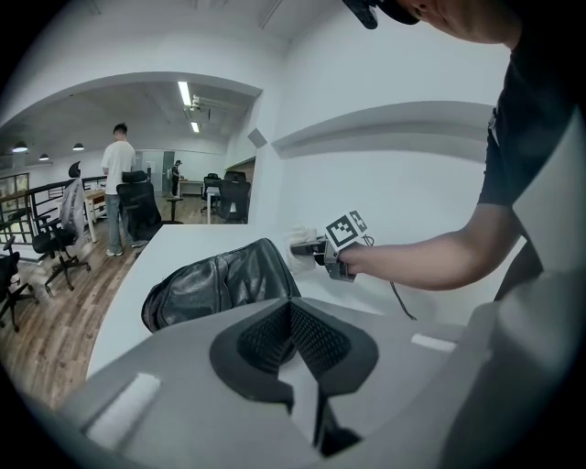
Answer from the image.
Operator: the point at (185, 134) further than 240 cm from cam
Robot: yes
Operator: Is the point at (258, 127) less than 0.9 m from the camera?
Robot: no
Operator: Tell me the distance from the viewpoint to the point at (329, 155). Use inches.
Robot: It's 35.8 in away.
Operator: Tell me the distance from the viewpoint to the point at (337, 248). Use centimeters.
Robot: It's 28.5 cm away.
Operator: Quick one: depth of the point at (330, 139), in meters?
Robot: 0.887 m or so.
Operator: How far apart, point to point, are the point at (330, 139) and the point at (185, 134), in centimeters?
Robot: The distance is about 624.7 cm.
